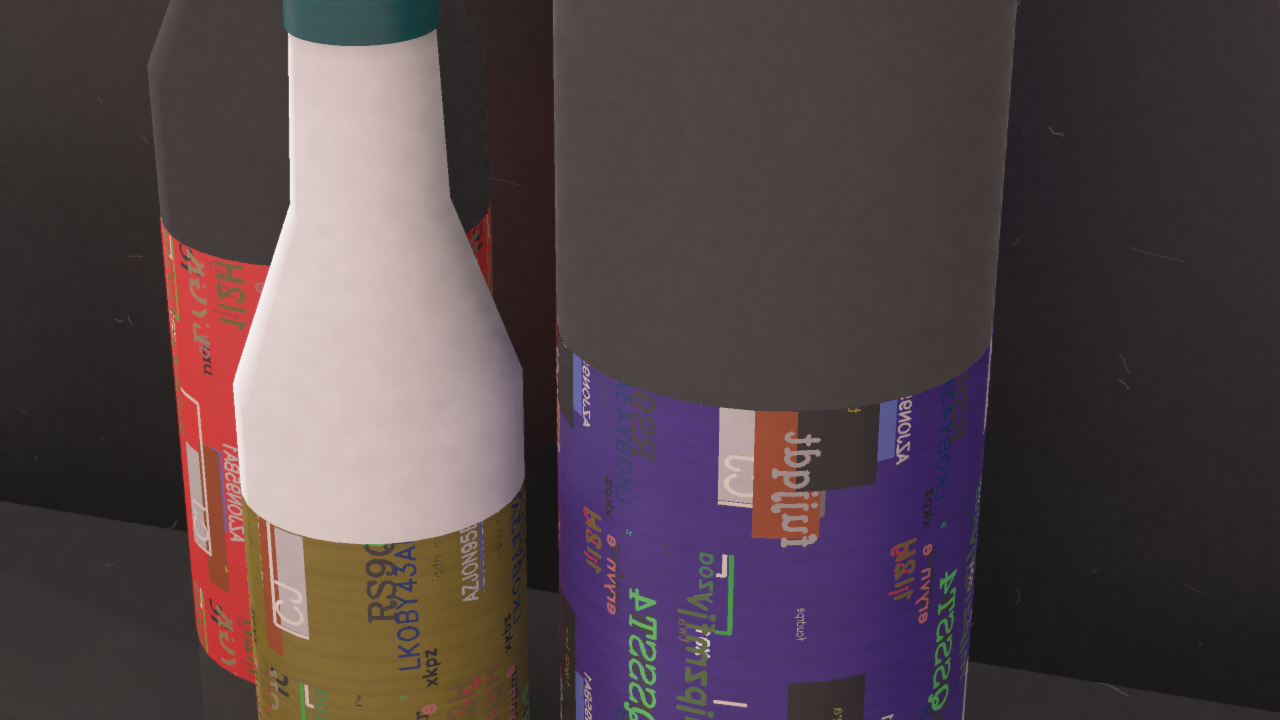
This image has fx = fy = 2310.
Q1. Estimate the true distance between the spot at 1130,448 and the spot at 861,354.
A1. approx. 7.7 in

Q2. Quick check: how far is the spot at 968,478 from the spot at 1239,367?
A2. approx. 5.9 in

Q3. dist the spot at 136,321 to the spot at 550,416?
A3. approx. 5.1 in

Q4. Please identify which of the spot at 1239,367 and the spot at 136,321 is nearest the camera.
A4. the spot at 1239,367

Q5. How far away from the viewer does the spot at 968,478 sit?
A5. approx. 18.1 in

